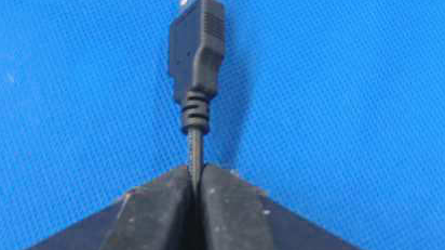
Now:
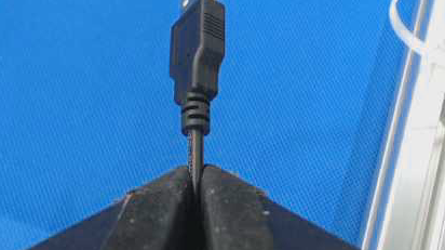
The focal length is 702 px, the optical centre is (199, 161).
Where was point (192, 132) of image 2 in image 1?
moved
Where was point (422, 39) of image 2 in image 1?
out of view
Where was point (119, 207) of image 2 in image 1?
on the gripper
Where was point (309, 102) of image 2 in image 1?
out of view
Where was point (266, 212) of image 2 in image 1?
on the gripper
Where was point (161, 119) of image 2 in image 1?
out of view
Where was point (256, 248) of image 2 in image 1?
on the gripper
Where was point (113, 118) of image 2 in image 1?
out of view
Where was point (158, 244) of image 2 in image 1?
on the gripper
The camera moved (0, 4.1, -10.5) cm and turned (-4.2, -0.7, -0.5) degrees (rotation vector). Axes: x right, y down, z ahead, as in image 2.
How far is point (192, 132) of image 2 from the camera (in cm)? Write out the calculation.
In image 1: it moved, so can't triangulate
Estimated depth ≈ 14.7 cm
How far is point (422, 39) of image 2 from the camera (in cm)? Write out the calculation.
In image 1: out of view, so can't triangulate
Estimated depth ≈ 25.0 cm
